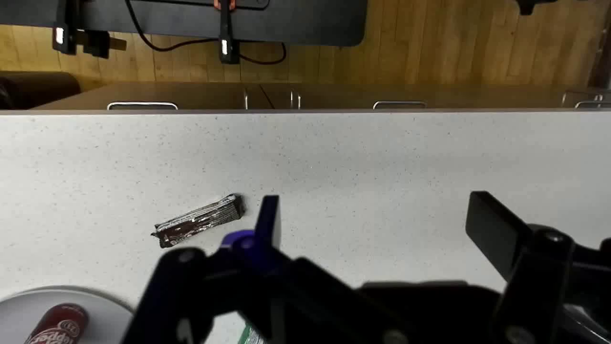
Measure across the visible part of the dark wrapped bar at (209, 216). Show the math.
Physical span: about 12.5 cm
Opposite edges: (157, 238), (244, 202)
Span in the image = sqrt((244 - 157)^2 + (238 - 202)^2) = 94 px
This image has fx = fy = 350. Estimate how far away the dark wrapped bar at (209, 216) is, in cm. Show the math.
Distance = focal length * physical span / span in the image = 350 * 12.5 / 94 = 46.5 cm
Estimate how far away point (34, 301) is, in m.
0.483
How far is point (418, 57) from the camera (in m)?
1.496
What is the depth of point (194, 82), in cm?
127.8
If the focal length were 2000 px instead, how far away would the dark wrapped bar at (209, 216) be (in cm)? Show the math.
Distance = focal length * physical span / span in the image = 2000 * 12.5 / 94 = 266.0 cm
